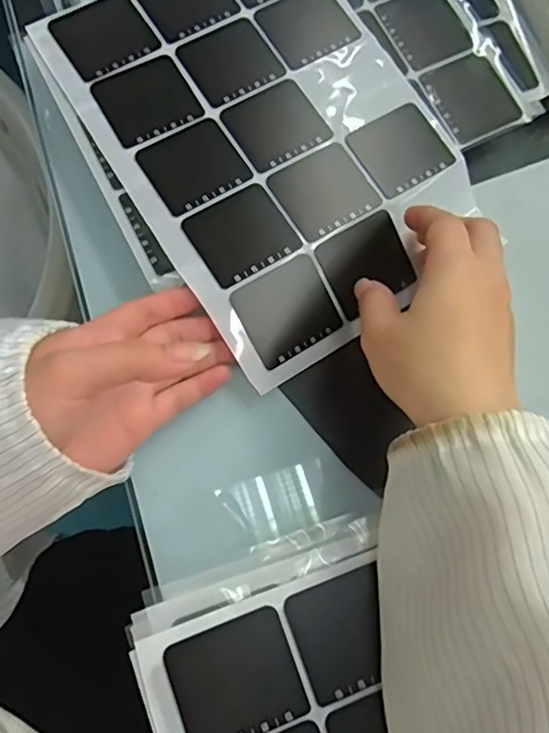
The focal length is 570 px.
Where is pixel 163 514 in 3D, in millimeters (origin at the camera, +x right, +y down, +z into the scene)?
(-61, 81, 310)

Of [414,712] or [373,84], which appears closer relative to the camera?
[414,712]

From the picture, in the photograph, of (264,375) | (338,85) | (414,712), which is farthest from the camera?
(338,85)

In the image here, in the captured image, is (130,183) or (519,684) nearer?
(519,684)

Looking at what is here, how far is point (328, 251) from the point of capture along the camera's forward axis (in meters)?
0.337

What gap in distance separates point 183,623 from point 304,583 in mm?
59

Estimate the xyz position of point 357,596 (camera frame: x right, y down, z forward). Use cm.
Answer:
(3.9, 11.0, 27.4)

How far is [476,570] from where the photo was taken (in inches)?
8.44

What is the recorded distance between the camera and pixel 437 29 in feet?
1.258

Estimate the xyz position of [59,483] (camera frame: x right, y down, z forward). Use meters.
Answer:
(-0.094, 0.051, 0.243)

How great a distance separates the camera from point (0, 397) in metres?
0.221

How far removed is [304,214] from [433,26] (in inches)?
6.67

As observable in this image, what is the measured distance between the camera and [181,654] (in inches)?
10.11

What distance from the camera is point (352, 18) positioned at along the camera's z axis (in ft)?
1.239

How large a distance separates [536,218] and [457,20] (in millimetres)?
142

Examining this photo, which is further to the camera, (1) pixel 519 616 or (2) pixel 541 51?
(2) pixel 541 51

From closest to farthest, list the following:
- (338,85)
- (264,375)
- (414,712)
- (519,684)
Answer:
(519,684) → (414,712) → (264,375) → (338,85)

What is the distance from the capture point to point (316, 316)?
336 mm

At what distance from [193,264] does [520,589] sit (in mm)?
224

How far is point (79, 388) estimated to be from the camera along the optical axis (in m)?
0.232

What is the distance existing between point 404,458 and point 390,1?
0.315 meters

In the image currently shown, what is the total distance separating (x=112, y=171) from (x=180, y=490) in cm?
18.9

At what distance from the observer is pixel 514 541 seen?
20.6 centimetres
